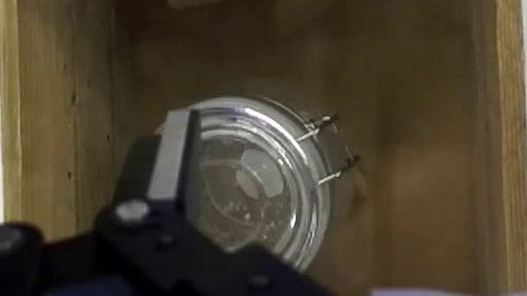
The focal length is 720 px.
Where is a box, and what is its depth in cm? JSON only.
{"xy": [385, 48], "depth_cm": 41.5}
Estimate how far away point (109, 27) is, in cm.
41.7
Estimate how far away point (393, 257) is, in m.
0.413
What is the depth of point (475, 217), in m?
0.401
